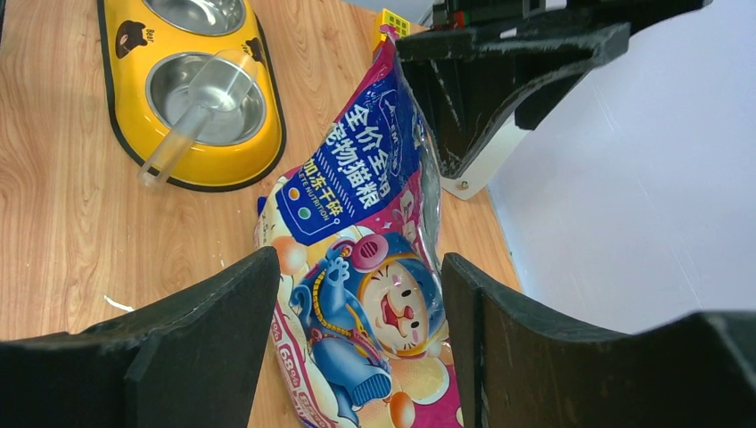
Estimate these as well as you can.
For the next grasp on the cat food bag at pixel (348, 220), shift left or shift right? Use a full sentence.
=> To line up with the cat food bag at pixel (348, 220), the gripper must shift left.
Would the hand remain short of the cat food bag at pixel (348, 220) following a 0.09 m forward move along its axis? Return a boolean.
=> true
